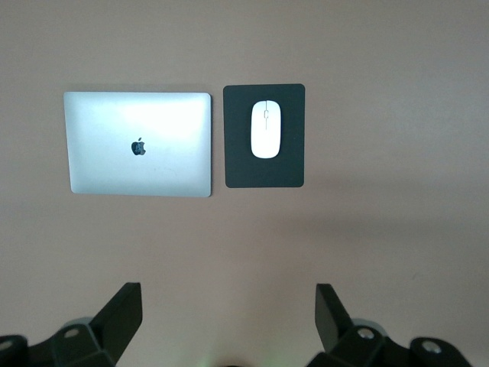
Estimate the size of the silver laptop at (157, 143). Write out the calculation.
Real size ≈ 30.5 cm
Opposite edges: (67, 143), (210, 144)
Size in pixels = √((210 - 67)² + (144 - 143)²) = 143 px
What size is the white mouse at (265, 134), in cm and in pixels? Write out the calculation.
Real size ≈ 11.4 cm
Opposite edges: (265, 100), (265, 157)
Size in pixels = 157 - 100 = 57 px
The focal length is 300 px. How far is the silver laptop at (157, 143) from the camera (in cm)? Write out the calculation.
Depth = focal length × real size / size in pixels = 300 × 30.5 / 143 = 64.0 cm
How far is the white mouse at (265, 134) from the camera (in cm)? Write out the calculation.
Depth = focal length × real size / size in pixels = 300 × 11.4 / 57 = 60.0 cm
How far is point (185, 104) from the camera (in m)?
0.595
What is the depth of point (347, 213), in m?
0.629
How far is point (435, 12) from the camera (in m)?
0.558
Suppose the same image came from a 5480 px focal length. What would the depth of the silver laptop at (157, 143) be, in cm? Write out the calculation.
Depth = focal length × real size / size in pixels = 5480 × 30.5 / 143 = 1168.8 cm
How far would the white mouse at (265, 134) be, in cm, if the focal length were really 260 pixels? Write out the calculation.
Depth = focal length × real size / size in pixels = 260 × 11.4 / 57 = 52.0 cm
